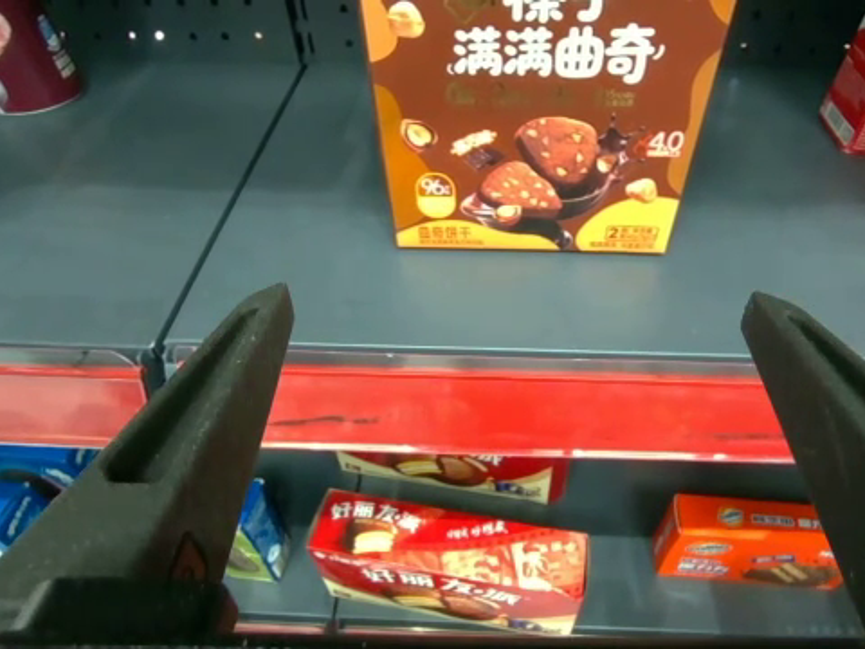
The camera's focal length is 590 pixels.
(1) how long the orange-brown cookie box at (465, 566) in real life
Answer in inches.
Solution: 9.5 in.
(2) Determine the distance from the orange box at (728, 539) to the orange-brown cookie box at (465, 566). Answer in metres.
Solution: 0.244 m.
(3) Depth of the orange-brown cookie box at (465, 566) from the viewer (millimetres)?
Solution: 508 mm.
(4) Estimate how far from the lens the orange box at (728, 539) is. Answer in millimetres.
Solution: 541 mm.
